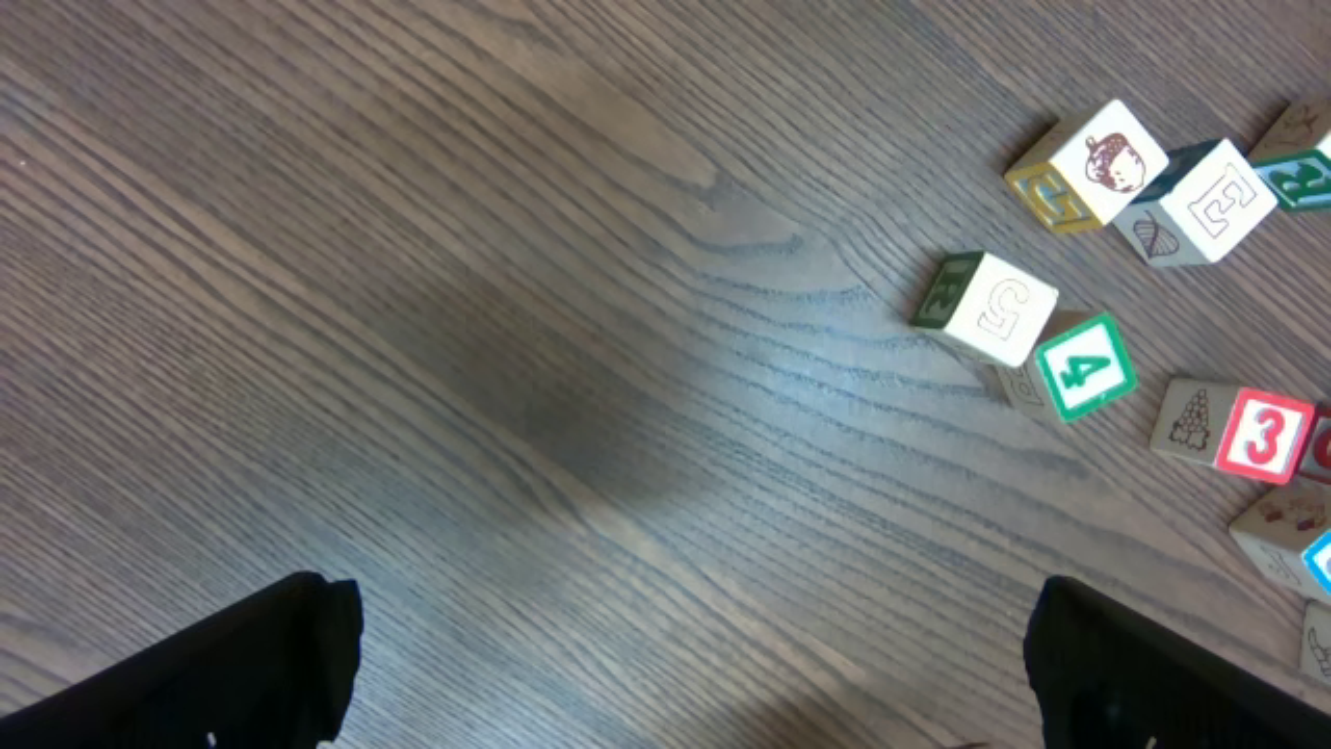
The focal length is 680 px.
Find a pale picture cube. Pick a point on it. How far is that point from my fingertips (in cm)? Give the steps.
Where the fingertips would meet: at (660, 615), depth: about 9.5 cm
Pale picture cube: at (1209, 200), depth: about 22.5 cm
Ahead = object depth - fingertip depth = 22.5 - 9.5 = 13.0 cm
Right of the fingertips: about 18.3 cm
Down from the fingertips: about -9.3 cm
Total distance = sqrt(ahead^2 + right^2 + down^2) = sqrt(13.0^2 + 18.3^2 + (-9.3)^2) = 24.3 cm
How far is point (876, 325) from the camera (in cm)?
25.4
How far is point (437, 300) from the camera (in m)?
0.245
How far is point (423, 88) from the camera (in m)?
0.236
